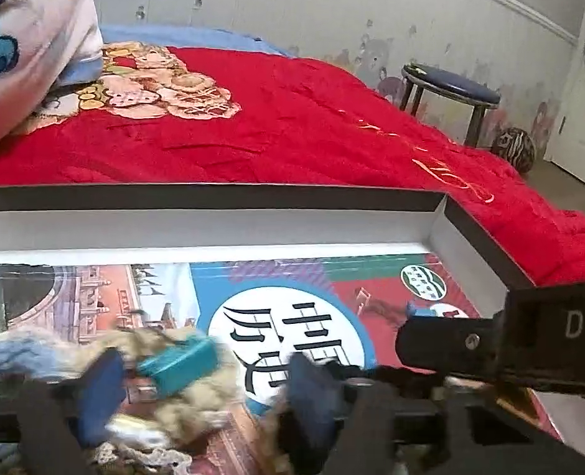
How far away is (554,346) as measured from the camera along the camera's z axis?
0.092 meters

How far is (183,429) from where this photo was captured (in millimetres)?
146

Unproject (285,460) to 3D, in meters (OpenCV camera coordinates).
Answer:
(0.000, 0.078, 0.149)

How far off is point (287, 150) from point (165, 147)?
10.4 cm

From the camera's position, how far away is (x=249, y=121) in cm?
43.0

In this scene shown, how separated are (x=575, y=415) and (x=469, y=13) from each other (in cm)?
183.3

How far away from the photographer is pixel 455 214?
295 mm

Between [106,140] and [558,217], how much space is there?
44.4 centimetres

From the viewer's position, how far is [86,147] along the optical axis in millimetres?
332

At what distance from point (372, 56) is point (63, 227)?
1440 mm

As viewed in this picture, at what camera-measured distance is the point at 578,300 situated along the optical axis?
88 mm

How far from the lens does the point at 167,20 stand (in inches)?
40.64

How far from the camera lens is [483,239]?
0.273 meters

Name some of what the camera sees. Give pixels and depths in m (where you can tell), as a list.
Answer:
- ball (515,149): 2.045 m
- blue-topped stool (453,95): 1.158 m
- red bedspread (310,132): 0.439 m
- teal binder clip (182,362)
- colourful printed card (279,300): 0.228 m

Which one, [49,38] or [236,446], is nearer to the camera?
[236,446]

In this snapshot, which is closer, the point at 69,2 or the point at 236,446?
the point at 236,446

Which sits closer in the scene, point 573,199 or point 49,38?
point 49,38

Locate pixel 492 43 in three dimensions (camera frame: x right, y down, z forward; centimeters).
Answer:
(91.9, -84.6, 179.7)
